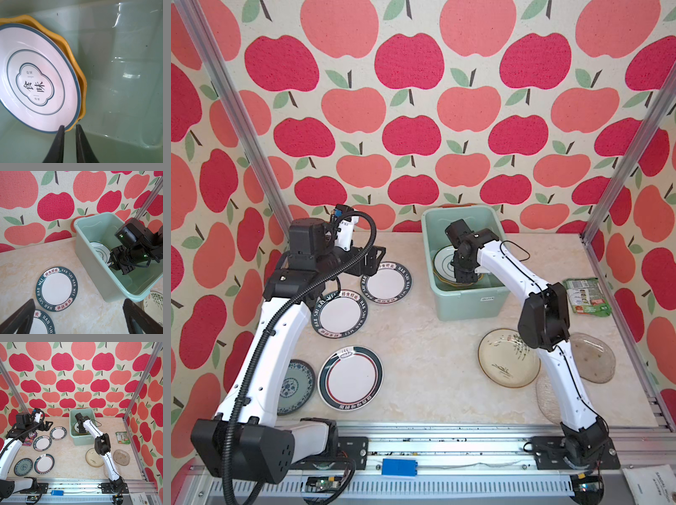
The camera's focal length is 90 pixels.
Question: To center the bin at column 135, row 70 on the gripper's axis, what sideways and vertical motion is required? Roughly is fine.
Answer: The offset is 9 cm right and 4 cm up.

Question: To center the white blue-rimmed plate at column 31, row 79 on the gripper's axis, what sideways and vertical motion is required? Roughly is fine.
Answer: The offset is 6 cm left and 2 cm up.

Question: How far left/right must the TCP travel to sit in line with the yellow scalloped plate at column 82, row 85? Roughly is fine.
Answer: From here, 2 cm right.

